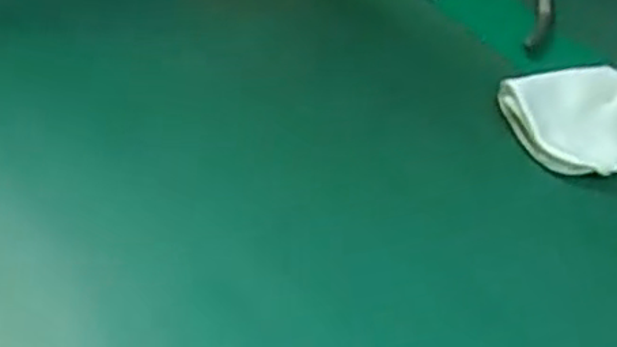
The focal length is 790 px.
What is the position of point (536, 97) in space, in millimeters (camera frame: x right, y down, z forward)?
(151, -51, 537)

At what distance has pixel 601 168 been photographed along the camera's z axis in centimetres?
51.8

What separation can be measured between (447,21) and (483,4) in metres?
0.048

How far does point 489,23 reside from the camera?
65.5cm

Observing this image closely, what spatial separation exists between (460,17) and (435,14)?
0.082ft

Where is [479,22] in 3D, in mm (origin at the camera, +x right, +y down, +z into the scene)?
(138, -123, 651)

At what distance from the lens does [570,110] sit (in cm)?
53.6

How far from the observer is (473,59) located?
1.974 ft

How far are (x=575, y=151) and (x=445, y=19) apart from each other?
17.2 cm

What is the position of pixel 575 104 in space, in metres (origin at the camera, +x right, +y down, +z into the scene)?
(0.177, -0.046, 0.540)

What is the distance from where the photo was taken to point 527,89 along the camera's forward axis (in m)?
0.541

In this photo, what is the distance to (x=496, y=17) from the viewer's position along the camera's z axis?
2.174 feet

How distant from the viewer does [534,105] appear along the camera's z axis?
533 millimetres

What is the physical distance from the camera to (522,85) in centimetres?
54.3

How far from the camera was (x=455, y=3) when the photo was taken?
65.3 centimetres
